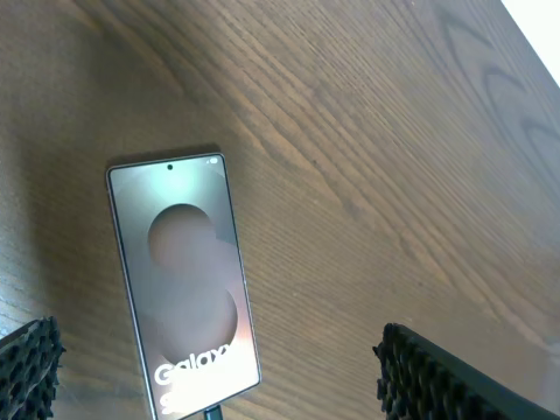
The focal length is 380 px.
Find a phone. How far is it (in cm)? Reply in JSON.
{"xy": [172, 209], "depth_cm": 23.2}
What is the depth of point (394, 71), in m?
0.356
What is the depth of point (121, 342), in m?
0.227
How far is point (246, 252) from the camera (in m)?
0.270
